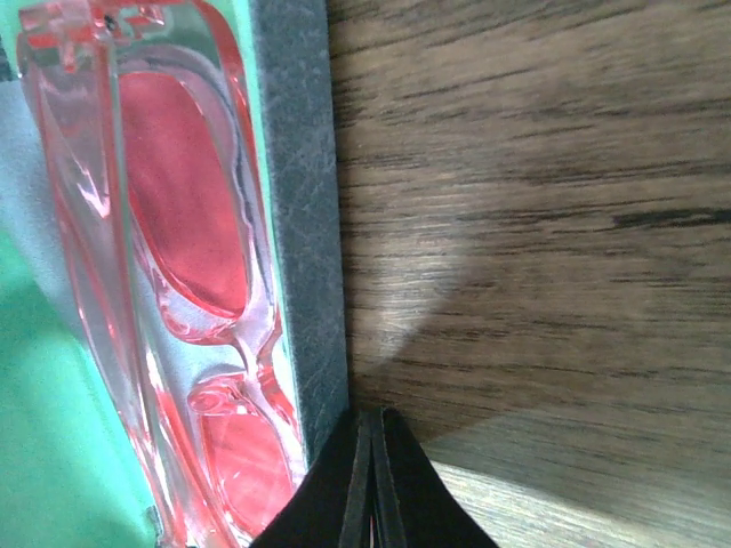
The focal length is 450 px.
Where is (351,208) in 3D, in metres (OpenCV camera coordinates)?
(-0.002, -0.011, 0.077)

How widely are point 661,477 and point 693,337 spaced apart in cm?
2.6

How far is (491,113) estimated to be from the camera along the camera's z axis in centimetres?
5.9

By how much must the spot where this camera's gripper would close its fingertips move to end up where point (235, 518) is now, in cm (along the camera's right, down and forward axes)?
(-4.0, 3.9, 3.7)

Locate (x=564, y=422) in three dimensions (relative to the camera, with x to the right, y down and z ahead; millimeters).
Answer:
(33, 25, 73)

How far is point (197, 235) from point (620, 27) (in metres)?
0.079

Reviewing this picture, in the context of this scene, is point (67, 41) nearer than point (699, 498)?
No

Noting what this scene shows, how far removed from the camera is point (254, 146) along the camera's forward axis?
2.94 inches

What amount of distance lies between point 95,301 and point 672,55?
146 mm

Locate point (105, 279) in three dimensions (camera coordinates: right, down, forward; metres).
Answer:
(-0.071, 0.001, 0.122)

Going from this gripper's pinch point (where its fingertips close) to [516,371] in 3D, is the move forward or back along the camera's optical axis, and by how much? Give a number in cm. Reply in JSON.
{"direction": "back", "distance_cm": 2.1}

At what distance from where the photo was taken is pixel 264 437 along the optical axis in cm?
10.8

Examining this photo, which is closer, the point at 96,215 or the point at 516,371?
the point at 516,371

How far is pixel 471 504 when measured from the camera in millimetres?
93

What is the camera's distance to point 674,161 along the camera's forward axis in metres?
0.051

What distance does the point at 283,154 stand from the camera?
2.43 inches

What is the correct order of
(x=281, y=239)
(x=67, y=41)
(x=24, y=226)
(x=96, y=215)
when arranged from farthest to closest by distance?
(x=24, y=226) > (x=96, y=215) > (x=67, y=41) > (x=281, y=239)

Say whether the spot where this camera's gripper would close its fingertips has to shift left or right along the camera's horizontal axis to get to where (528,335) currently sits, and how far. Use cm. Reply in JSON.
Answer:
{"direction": "right", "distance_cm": 2.4}

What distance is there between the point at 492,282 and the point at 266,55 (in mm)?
46

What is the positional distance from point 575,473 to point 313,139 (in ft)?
0.232

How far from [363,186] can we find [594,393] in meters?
0.049

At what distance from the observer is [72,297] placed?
0.461 ft

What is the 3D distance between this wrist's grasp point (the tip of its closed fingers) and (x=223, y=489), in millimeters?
61

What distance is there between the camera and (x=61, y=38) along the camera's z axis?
90mm

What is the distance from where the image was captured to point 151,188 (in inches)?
3.69

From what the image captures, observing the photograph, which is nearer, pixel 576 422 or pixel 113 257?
pixel 576 422

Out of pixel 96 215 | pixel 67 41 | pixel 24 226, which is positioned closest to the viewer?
pixel 67 41
